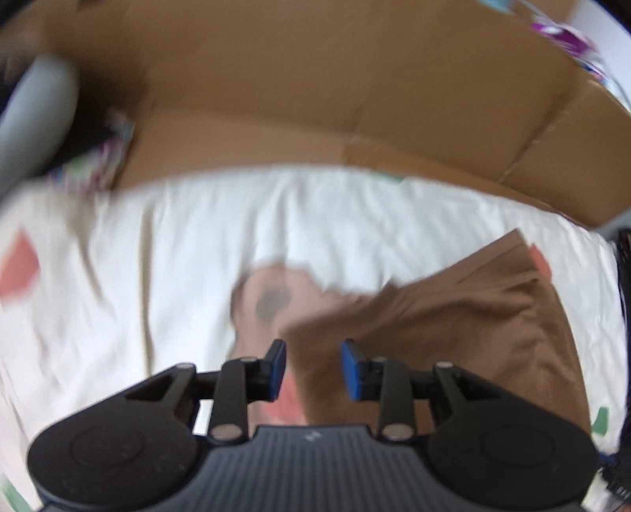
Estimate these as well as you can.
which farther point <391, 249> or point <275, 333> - Point <391, 249>
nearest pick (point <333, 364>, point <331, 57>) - Point <333, 364>
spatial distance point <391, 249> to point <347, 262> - 4.5 cm
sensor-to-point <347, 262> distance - 25.8 cm
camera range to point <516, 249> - 25.4 cm
